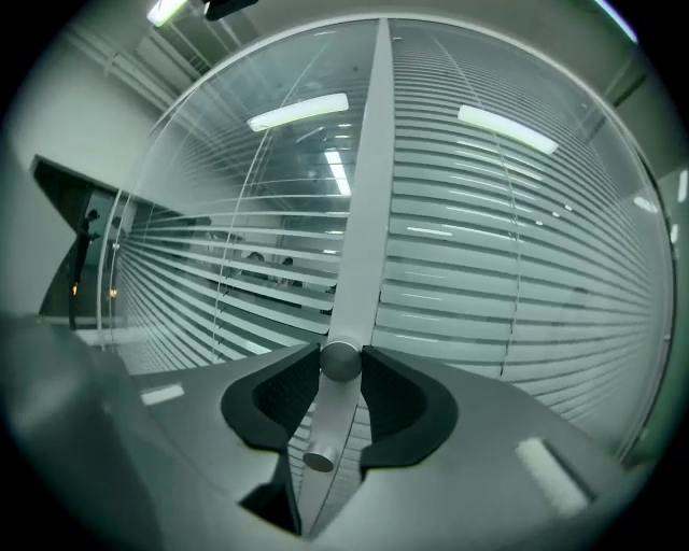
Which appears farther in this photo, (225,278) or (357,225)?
(225,278)

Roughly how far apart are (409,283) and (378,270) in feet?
0.16

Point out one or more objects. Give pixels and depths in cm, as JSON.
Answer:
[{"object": "small round metal knob", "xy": [340, 362], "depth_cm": 11.3}]

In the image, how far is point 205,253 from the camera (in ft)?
0.66

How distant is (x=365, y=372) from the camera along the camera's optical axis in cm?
10.2

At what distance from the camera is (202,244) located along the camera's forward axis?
8.00 inches

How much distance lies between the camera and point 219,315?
0.18 meters

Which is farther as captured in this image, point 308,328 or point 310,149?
point 310,149

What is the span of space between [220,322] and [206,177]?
10.56 inches

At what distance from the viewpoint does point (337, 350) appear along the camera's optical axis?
114 millimetres

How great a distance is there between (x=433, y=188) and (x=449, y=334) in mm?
148

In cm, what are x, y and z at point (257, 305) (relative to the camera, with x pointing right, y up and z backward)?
(-9.9, -3.9, -17.2)

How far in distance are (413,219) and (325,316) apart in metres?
0.13

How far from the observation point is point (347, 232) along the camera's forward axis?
124 mm

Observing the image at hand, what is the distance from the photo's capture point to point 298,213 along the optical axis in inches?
6.82

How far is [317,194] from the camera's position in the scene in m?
0.17

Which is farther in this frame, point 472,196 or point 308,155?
point 308,155

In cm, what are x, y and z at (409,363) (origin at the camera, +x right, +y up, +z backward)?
(3.5, -4.9, -7.6)
